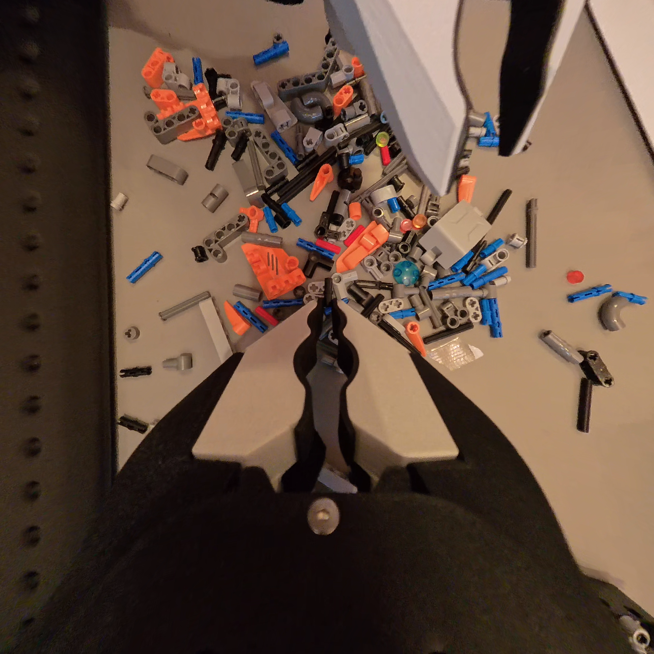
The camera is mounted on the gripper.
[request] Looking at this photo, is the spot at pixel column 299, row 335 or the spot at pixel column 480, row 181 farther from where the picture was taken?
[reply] the spot at pixel column 480, row 181
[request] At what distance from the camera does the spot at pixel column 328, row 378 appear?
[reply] 16.6 centimeters
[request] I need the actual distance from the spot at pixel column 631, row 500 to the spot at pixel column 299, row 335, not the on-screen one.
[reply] 22.1 centimeters
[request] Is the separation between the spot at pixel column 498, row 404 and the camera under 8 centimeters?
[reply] no
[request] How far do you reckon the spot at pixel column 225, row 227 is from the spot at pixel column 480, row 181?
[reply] 16.3 centimeters
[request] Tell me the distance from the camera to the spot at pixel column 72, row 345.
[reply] 14.9 centimeters
